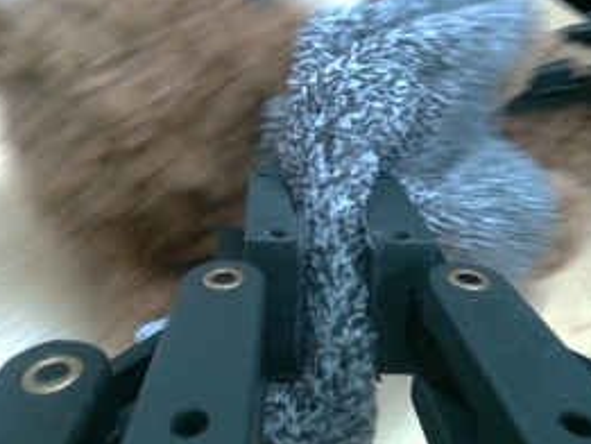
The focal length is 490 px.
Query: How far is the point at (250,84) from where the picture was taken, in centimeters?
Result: It's about 11.9 cm away.
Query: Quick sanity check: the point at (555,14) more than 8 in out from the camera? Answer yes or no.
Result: Yes
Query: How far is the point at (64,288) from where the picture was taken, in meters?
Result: It's roughly 0.167 m from the lens.
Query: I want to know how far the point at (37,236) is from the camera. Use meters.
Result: It's 0.175 m away.
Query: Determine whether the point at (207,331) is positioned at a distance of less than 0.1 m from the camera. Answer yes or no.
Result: Yes
